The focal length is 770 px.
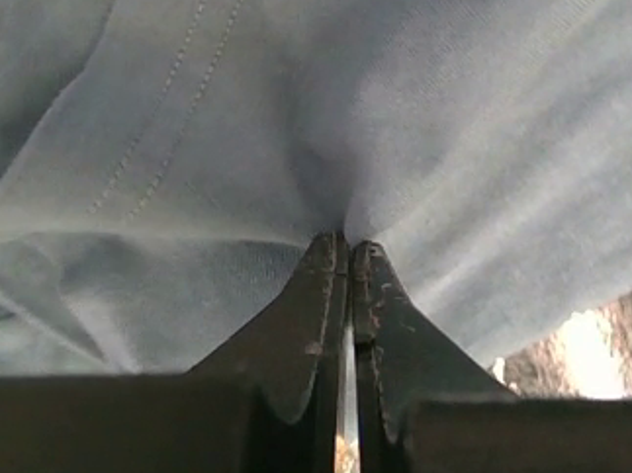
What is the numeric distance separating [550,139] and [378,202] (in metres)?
0.04

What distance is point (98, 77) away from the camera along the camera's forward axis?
147 mm

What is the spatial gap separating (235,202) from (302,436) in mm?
119

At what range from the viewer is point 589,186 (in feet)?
0.57

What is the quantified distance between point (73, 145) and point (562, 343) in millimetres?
137

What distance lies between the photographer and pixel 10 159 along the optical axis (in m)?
0.16

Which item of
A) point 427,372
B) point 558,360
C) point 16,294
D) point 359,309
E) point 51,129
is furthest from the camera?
point 558,360

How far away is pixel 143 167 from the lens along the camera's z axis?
0.16 metres

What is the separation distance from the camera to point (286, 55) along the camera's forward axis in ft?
0.48

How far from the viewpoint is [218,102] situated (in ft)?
0.50

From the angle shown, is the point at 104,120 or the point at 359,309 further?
the point at 104,120

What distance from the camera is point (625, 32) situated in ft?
0.50

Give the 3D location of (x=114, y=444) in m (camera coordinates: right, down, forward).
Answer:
(-0.009, 0.009, 0.034)

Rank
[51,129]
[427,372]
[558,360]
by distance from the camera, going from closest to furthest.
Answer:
1. [427,372]
2. [51,129]
3. [558,360]

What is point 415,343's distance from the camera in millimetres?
93

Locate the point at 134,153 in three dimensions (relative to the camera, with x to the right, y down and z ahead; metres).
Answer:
(-0.036, -0.017, 0.154)

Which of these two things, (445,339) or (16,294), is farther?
(16,294)

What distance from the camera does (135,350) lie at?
0.589 feet

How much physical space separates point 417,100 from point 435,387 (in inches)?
3.08

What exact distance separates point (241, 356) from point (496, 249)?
107 mm

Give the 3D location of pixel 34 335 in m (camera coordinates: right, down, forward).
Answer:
(-0.064, 0.022, 0.180)

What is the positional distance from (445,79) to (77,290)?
9.3 cm

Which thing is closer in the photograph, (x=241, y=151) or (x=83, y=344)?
(x=241, y=151)
